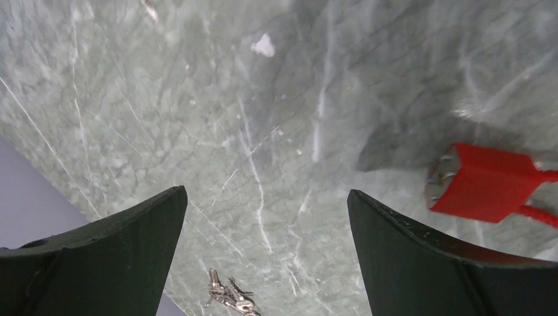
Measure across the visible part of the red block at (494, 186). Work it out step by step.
True size ~ 3.3 cm
Opposite edges: (488, 222), (502, 150)
Apparent size = sqrt((502 - 488)**2 + (222 - 150)**2) = 73 px
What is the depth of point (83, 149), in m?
0.259
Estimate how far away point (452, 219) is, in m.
0.155
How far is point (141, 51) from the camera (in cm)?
17.3
